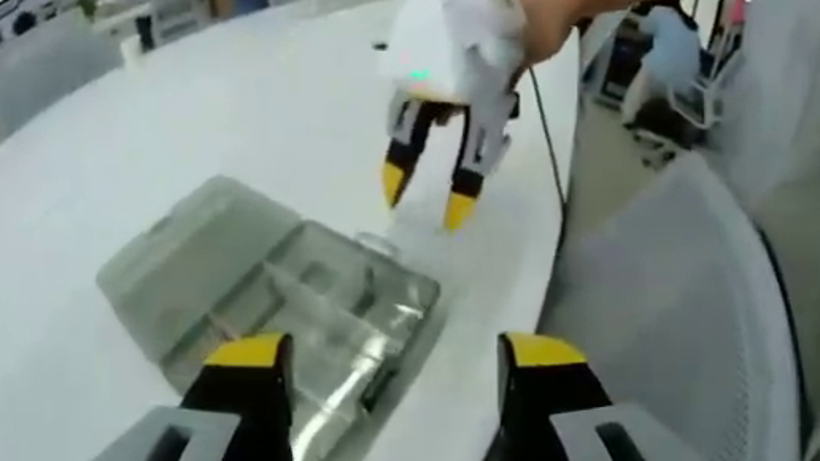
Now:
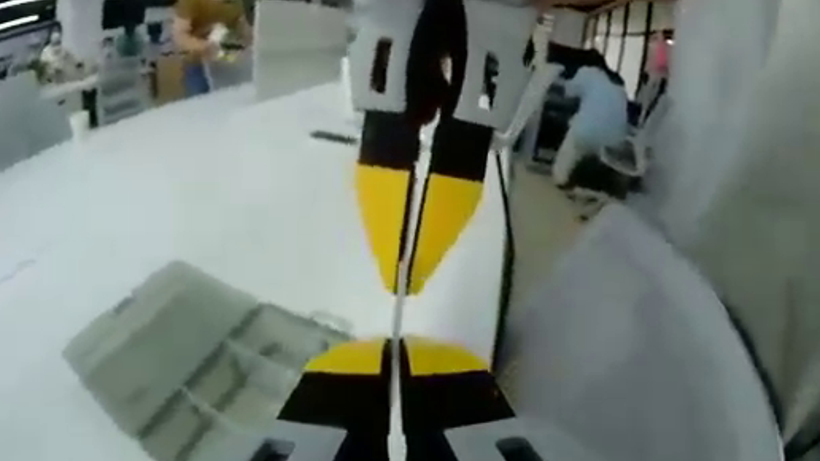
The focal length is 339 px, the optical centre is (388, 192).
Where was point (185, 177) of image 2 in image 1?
[237, 91]
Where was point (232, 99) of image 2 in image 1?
[292, 13]
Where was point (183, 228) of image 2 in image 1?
[232, 142]
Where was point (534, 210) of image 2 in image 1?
[599, 145]
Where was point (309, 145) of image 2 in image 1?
[370, 56]
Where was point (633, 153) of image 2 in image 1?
[702, 105]
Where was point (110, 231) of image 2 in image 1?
[156, 150]
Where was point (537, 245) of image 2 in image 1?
[599, 182]
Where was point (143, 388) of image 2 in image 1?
[172, 312]
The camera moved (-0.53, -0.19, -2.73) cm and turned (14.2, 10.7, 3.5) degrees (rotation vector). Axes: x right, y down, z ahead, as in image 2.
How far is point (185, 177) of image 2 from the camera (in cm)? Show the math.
In image 1: (237, 91)
Lens distortion: too large to triangulate
Depth ~ 54.0 cm
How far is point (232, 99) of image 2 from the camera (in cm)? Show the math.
In image 1: (292, 13)
Lens distortion: too large to triangulate
Depth ~ 116.4 cm
